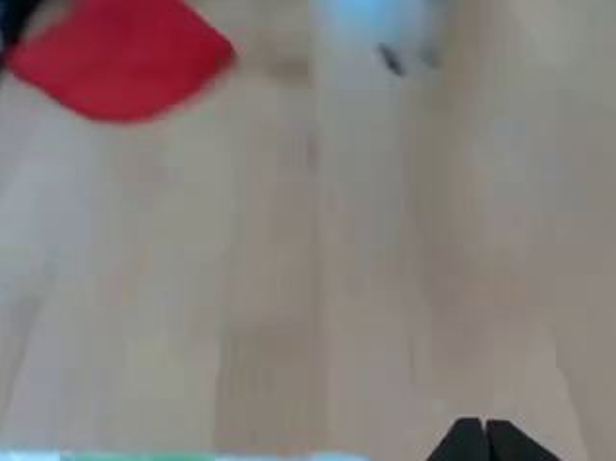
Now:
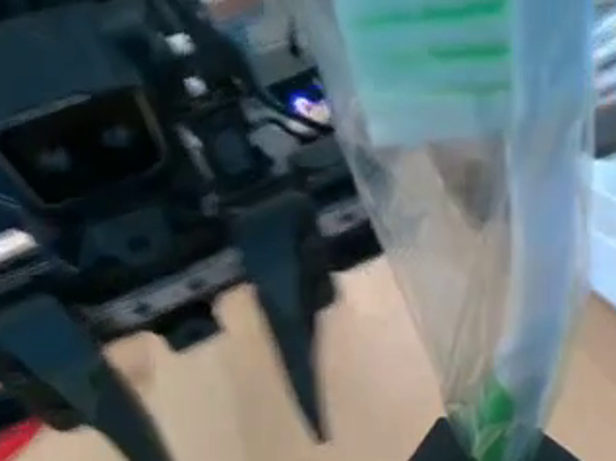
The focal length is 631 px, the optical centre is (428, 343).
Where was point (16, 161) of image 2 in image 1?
moved
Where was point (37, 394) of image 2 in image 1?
moved
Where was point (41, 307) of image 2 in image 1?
out of view
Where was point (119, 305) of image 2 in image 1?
out of view
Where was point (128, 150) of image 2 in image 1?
moved
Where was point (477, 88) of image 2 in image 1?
out of view
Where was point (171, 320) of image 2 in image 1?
out of view
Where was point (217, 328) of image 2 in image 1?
out of view
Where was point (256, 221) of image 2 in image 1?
out of view
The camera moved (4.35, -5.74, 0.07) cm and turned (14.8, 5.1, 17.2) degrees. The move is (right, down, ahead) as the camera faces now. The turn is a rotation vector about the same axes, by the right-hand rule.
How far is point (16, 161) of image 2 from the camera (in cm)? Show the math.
In image 1: it moved, so can't triangulate
Depth ≈ 16.6 cm
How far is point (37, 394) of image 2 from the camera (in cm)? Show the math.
In image 1: it moved, so can't triangulate
Depth ≈ 20.0 cm
